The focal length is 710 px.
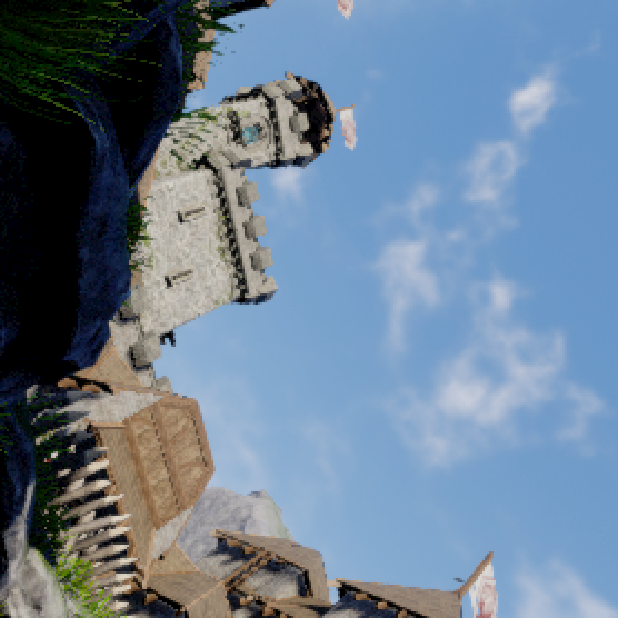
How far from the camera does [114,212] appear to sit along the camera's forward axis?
6061mm

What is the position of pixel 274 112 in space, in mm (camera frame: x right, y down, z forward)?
(-2809, -15832, 59359)

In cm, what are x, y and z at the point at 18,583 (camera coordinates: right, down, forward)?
(-507, 483, 1213)

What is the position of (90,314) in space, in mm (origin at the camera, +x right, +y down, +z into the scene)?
(-1945, 72, 6331)

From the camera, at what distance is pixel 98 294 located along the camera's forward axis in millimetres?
6315

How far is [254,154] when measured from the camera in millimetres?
58199

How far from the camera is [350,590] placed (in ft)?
112

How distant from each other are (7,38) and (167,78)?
9.28 ft

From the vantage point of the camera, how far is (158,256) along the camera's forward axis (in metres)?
48.9

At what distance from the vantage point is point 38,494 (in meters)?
12.3

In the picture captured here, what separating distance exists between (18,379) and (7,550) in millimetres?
5458

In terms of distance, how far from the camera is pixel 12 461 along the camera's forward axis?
1039 cm

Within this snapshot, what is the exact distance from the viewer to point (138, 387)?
26.4 meters

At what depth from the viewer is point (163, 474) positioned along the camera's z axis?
25.1 metres

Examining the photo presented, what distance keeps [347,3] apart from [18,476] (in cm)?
3822
